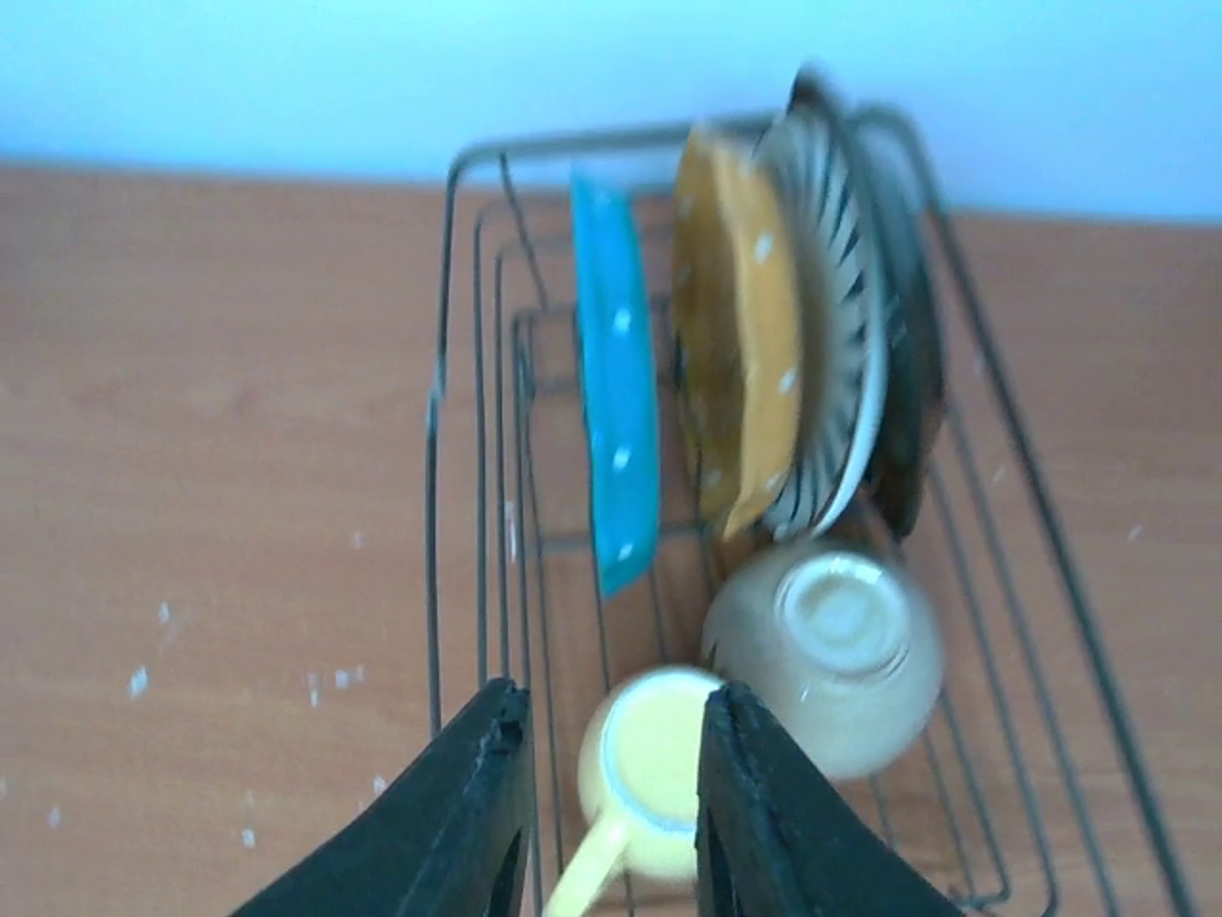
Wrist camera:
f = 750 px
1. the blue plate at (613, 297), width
approximately 0.026 m
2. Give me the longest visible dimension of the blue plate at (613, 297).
approximately 0.164 m
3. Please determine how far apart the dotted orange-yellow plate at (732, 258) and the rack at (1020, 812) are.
approximately 0.301 m
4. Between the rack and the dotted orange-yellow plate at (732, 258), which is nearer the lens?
the dotted orange-yellow plate
